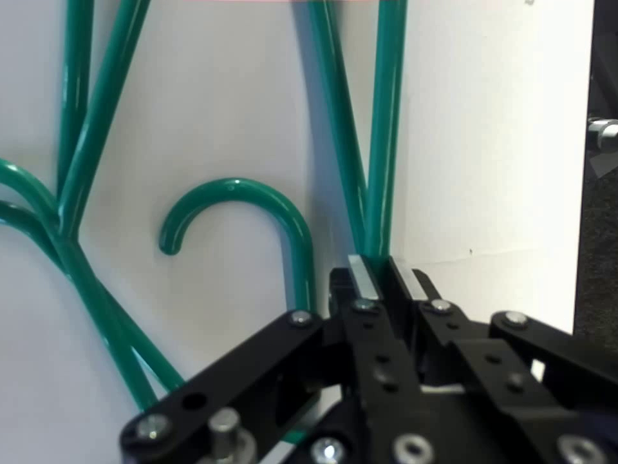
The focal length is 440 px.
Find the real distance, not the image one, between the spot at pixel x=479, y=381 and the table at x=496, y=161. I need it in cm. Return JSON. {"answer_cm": 11}
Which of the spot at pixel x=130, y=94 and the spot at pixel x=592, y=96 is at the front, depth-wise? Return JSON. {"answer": "spot at pixel x=130, y=94"}
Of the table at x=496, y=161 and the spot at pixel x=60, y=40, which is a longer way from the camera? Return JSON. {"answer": "table at x=496, y=161"}
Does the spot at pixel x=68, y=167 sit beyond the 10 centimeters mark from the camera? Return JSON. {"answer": true}
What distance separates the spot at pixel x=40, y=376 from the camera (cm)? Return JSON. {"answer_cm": 19}
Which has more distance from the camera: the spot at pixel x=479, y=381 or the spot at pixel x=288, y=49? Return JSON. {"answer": "spot at pixel x=288, y=49"}
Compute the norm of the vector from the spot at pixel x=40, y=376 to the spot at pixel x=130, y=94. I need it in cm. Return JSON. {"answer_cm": 13}
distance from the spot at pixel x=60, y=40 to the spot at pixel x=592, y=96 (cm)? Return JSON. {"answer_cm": 96}
